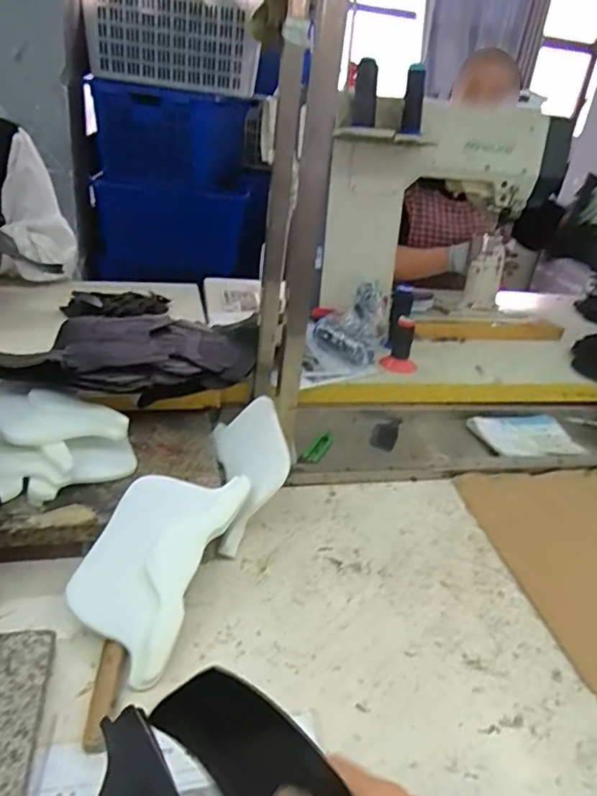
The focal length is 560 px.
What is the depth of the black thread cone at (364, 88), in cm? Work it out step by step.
Edge pixels: (367, 57), (363, 128)
Real span: about 12.3 cm
Span in the image = sqrt((367 - 363)^2 + (128 - 57)^2) = 71 px
Depth = focal length * real span / span in the image = 560 * 12.3 / 71 = 97.0 cm
